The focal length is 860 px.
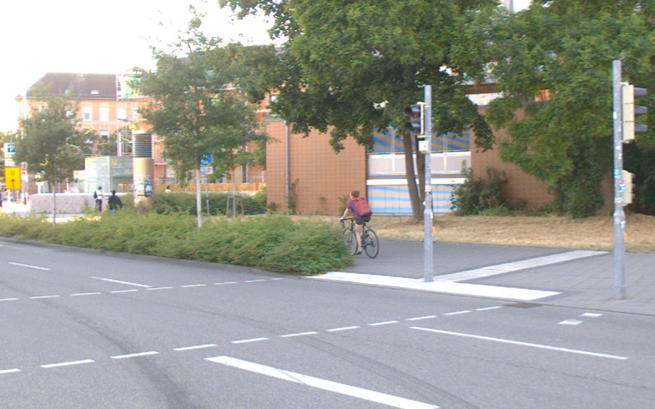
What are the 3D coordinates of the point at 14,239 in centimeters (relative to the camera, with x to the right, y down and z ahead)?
(-1195, 128, 3394)

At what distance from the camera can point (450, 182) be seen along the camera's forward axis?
131ft

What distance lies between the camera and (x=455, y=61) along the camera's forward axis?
2156 cm

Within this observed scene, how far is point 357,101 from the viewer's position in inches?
1098

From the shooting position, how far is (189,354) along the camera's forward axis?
8866 millimetres

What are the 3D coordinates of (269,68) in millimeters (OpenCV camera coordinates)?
(-1793, -4020, 26876)

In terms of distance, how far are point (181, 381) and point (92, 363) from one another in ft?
4.53

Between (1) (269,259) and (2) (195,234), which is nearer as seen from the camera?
(1) (269,259)

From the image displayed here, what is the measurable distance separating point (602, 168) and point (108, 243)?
1512cm

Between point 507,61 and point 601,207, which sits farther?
point 601,207

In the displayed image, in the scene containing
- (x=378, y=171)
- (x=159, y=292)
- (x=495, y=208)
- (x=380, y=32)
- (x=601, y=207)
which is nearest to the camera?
(x=159, y=292)

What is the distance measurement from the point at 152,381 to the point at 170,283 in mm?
9298

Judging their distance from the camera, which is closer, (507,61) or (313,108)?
(507,61)

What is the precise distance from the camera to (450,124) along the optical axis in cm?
2426

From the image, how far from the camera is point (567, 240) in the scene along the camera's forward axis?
68.3ft

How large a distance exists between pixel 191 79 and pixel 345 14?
422 centimetres

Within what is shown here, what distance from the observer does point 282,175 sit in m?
45.8

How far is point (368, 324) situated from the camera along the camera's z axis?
10947mm

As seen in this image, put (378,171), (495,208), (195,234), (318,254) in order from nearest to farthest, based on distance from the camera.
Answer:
1. (318,254)
2. (195,234)
3. (495,208)
4. (378,171)

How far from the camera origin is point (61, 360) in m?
8.64

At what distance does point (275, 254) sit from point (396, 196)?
78.2 ft

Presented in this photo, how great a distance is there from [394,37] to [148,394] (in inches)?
600

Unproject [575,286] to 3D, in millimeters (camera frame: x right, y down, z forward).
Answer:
(4171, 1314, 14204)
